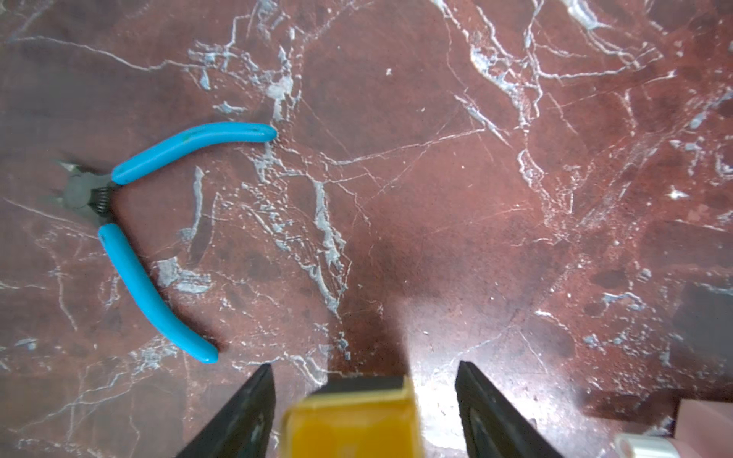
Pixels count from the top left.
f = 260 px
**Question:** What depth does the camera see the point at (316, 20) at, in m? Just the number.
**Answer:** 0.128

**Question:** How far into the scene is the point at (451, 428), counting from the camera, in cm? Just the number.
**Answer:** 13.7

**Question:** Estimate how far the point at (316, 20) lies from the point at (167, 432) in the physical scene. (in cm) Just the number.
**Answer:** 22.6

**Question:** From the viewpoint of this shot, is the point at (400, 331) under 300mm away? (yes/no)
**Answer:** Yes.

